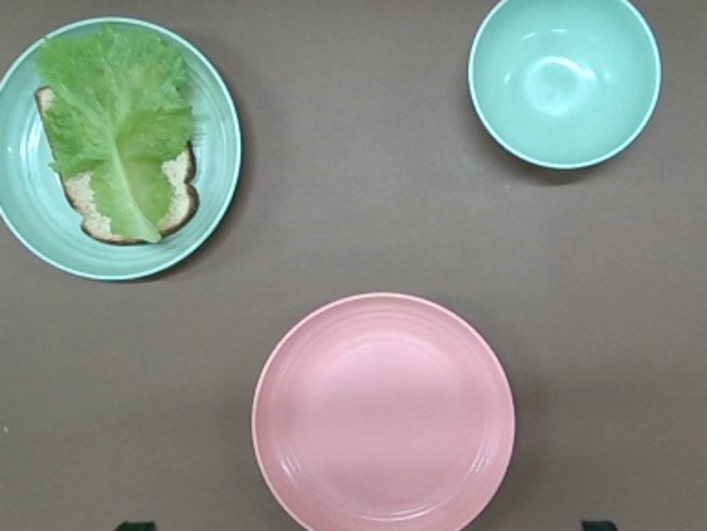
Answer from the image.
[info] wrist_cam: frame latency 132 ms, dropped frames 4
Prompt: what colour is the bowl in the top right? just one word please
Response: turquoise

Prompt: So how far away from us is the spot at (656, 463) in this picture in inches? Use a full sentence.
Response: The estimated depth of the spot at (656, 463) from the camera is 21.0 inches.

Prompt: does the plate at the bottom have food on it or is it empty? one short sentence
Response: the plate at the bottom is empty.

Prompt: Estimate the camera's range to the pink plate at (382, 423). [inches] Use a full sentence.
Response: As far as I can tell, the pink plate at (382, 423) is 21.9 inches from the camera.

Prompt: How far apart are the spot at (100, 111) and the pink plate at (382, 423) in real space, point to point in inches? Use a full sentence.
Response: The Euclidean distance from the spot at (100, 111) to the pink plate at (382, 423) measures 12.6 inches.

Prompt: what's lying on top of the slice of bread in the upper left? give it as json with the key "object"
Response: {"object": "lettuce leaf"}

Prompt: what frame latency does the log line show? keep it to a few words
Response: 132 ms

